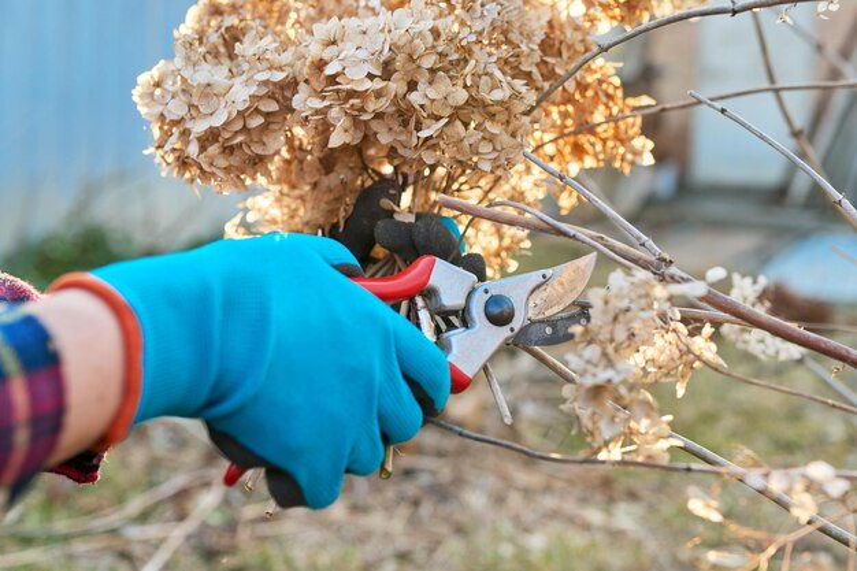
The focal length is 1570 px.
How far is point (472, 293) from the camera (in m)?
0.86
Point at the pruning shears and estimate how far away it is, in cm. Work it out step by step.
Pixel: (483, 311)
Edge pixels: (226, 470), (587, 281)
Size in the image = √((587 - 226)² + (470 - 281)²) = 407 px
Physical size ≈ 22.2 cm
Distance from the camera = focal length · physical size / size in the image = 1570 · 22.2 / 407 = 85.6 cm
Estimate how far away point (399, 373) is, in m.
0.80
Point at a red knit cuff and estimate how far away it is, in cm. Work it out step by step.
Pixel: (130, 351)
Edge pixels: (93, 275), (130, 429)
Size in the image = √((130 - 93)² + (429 - 275)²) = 158 px
Physical size ≈ 7.2 cm
Distance from the camera = focal length · physical size / size in the image = 1570 · 7.2 / 158 = 71.5 cm
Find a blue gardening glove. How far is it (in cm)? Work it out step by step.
Pixel: (279, 358)
Edge pixels: (96, 270), (416, 429)
Size in the image = √((416 - 96)² + (429 - 270)²) = 357 px
Physical size ≈ 17.5 cm
Distance from the camera = focal length · physical size / size in the image = 1570 · 17.5 / 357 = 77.0 cm
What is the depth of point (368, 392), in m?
0.78
